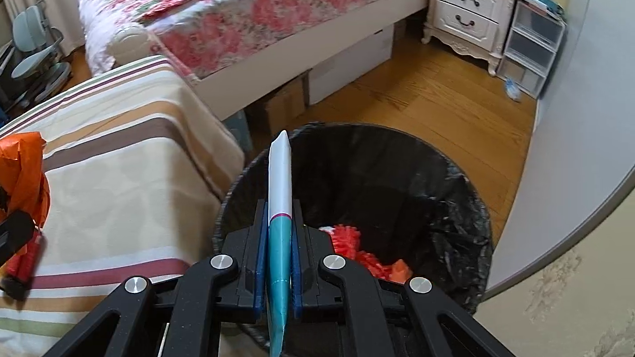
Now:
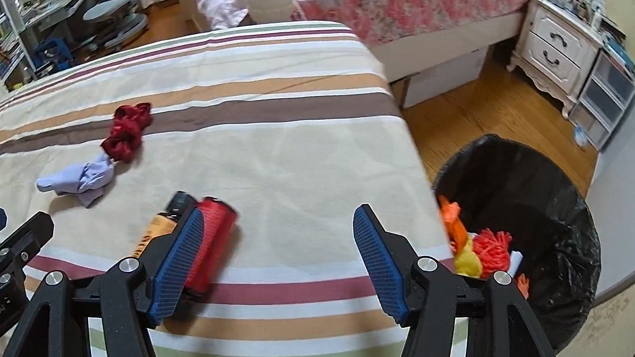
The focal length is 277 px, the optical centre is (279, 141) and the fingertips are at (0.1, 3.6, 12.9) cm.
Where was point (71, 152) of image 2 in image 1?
out of view
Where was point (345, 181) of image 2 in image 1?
[104, 200]
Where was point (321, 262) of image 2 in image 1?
[79, 260]
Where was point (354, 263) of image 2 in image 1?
[95, 261]
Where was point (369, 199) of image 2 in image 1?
[114, 213]
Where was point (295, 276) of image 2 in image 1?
[64, 270]
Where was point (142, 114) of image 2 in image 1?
[14, 172]
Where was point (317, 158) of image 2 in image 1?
[93, 185]
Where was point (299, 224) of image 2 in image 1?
[73, 235]
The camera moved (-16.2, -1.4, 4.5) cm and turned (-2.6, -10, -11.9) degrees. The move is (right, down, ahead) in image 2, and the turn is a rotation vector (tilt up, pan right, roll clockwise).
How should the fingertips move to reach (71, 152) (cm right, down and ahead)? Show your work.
In image 1: out of view, so can't triangulate
Depth by eye ≈ 22.0 cm
Right of the camera ≈ -21.0 cm
Down from the camera ≈ 1.1 cm
Offset = (right, down, depth) - fingertips = (-21.0, 1.1, 22.0) - (0.1, 3.6, 12.9) = (-21.1, -2.5, 9.1) cm
Is that point where the fingertips would close? no
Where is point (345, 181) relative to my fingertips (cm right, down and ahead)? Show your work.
In image 1: (104, 200)
Lens distortion: too large to triangulate
Depth by eye ≈ 17.8 cm
Right of the camera = (x - centre x) × depth / focal length = (345 - 279) × 17.8 / 277 = 4.2 cm
Down from the camera = (y - centre y) × depth / focal length = (181 - 141) × 17.8 / 277 = 2.6 cm
Offset = (right, down, depth) - fingertips = (4.2, 2.6, 17.8) - (0.1, 3.6, 12.9) = (4.1, -1.0, 4.9) cm
Is that point where the fingertips would close? no
